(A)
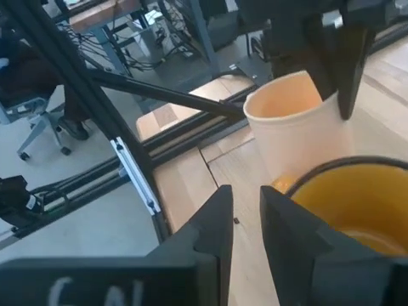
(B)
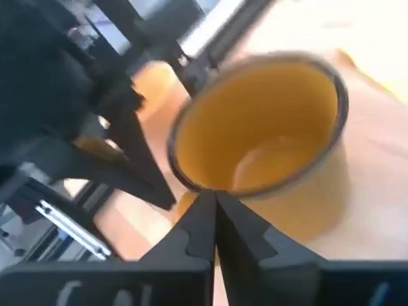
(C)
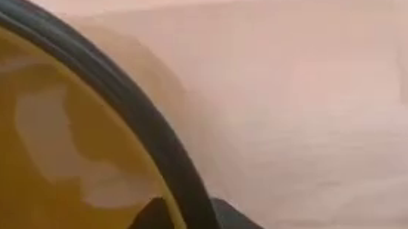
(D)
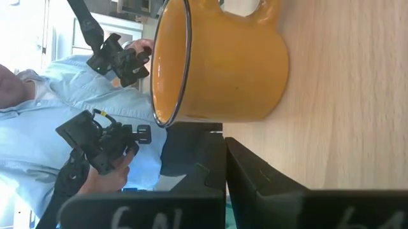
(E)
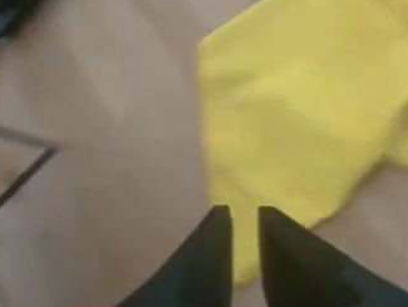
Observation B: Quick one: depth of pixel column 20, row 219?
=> 222.8 centimetres
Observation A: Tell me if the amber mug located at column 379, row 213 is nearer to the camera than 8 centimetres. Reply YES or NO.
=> NO
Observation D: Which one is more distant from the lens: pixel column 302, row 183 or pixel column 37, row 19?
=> Pixel column 37, row 19
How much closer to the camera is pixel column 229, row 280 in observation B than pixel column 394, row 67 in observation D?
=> 2.8 centimetres
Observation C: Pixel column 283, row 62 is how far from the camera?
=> 21.0 centimetres
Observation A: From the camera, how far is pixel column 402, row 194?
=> 17.9 centimetres
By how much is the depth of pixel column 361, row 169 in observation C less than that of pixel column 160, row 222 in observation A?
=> 30.0 centimetres
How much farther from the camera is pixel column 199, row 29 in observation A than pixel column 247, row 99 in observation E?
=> 169.6 centimetres
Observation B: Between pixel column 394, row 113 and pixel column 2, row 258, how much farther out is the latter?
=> 166.7 centimetres
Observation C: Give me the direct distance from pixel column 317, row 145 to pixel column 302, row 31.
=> 4.9 centimetres
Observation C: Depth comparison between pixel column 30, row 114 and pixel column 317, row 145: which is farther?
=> Pixel column 317, row 145
